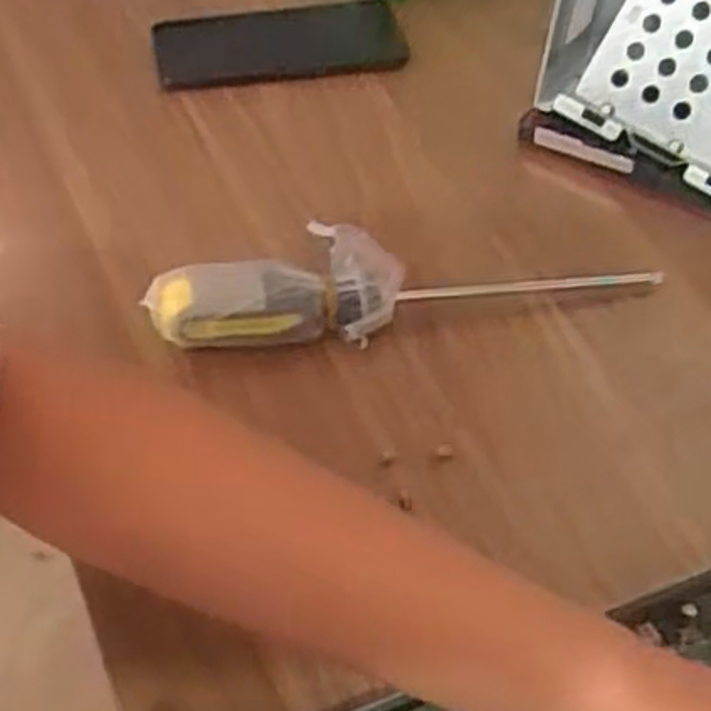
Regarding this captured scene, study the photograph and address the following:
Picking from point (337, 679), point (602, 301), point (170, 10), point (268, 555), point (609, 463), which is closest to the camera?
point (268, 555)

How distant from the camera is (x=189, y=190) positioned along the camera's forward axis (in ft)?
1.81

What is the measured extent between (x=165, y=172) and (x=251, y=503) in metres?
0.31

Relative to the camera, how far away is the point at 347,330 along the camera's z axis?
0.50 meters

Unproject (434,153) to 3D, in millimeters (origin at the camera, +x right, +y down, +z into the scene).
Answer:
(44, -114, 603)

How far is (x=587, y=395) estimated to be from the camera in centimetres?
49.8

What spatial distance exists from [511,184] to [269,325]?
0.597 ft

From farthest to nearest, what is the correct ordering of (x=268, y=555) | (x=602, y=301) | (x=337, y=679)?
(x=602, y=301)
(x=337, y=679)
(x=268, y=555)

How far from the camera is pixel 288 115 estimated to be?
0.64m

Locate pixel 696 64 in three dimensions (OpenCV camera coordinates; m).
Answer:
(0.192, -0.163, 0.615)

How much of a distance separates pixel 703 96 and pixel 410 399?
27.5 cm

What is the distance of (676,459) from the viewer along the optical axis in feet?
1.57

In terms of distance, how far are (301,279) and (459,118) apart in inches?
7.44

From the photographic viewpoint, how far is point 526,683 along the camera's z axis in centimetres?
27.4

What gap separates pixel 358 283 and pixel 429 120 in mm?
162

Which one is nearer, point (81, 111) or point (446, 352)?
point (446, 352)

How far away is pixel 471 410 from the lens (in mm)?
481

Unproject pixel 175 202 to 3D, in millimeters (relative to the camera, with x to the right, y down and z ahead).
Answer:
(-96, -81, 548)

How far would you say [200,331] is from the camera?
1.565 ft

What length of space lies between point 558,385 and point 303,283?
0.433 feet

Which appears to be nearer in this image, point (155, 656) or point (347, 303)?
point (155, 656)

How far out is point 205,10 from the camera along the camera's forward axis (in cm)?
72.2
